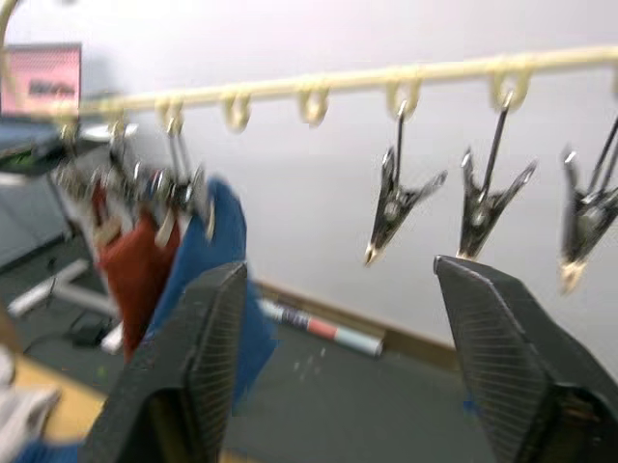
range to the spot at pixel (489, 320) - 75 millimeters.
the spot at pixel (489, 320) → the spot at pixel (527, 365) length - 12 millimeters.
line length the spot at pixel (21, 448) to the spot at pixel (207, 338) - 346 millimeters.
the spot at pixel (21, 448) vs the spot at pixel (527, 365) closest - The spot at pixel (527, 365).
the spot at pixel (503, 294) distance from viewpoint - 75 millimeters.
